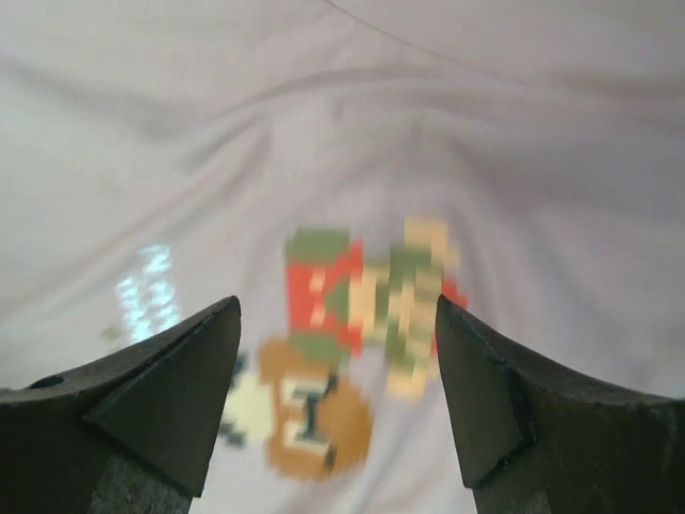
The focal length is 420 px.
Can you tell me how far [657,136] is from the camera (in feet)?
0.57

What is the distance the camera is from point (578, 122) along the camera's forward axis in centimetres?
17.8

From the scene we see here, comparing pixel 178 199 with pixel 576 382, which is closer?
pixel 576 382

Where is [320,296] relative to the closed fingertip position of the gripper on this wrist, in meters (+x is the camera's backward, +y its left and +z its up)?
(-0.080, 0.011, -0.004)

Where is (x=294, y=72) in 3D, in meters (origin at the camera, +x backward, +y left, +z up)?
(-0.188, 0.025, 0.082)

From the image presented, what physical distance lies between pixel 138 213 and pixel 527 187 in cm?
20.0

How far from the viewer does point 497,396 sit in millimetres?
84

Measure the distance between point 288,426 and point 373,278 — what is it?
12.1 cm

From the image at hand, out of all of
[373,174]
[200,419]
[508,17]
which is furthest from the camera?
[373,174]

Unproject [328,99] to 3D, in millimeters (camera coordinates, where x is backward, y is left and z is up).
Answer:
(-190, 10, 71)

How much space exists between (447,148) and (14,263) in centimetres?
26.4

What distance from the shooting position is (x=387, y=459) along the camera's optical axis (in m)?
0.27

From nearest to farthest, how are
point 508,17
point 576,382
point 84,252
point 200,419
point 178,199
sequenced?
point 576,382 < point 200,419 < point 508,17 < point 178,199 < point 84,252

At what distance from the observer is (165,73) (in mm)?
197

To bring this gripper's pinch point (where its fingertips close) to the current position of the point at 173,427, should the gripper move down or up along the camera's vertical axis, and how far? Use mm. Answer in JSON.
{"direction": "down", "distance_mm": 20}

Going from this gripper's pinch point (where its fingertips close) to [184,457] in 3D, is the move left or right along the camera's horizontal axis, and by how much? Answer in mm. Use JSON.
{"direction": "left", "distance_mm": 34}

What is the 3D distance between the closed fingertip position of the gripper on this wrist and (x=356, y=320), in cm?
8.4

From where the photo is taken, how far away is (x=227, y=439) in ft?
0.92

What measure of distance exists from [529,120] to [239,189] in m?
0.14

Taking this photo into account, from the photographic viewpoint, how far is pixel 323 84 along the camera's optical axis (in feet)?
0.62

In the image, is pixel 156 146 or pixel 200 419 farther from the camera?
pixel 156 146

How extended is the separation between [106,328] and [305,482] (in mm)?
166

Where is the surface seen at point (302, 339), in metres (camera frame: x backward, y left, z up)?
(-0.242, 0.028, -0.049)

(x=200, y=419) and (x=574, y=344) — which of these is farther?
(x=574, y=344)

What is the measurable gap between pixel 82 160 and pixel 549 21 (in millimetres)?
232

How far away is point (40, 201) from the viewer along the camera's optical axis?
235 mm

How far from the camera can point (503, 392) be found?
8.0cm
